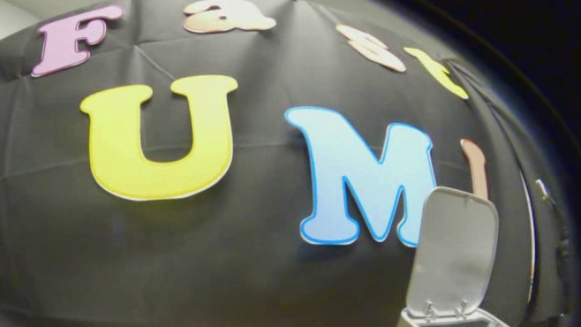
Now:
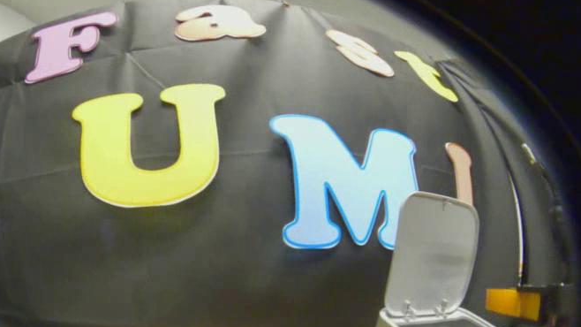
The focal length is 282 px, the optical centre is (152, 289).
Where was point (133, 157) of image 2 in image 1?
[144, 149]
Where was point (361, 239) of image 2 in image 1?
[380, 236]
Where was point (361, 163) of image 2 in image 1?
[379, 157]
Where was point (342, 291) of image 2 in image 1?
[359, 289]
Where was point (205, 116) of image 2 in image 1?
[217, 107]
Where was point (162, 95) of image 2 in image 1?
[172, 86]
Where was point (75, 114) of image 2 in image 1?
[83, 106]
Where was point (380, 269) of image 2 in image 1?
[401, 267]
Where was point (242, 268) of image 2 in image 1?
[257, 264]
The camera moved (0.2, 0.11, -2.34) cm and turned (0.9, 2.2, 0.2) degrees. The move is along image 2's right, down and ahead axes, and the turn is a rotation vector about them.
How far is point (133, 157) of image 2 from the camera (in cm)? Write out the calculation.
Match in image 1: (144, 149)
Lens distortion: too large to triangulate
Depth by eye ≈ 59.0 cm
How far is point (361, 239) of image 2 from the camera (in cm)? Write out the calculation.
Match in image 1: (380, 236)
Lens distortion: too large to triangulate
Depth by eye ≈ 49.5 cm
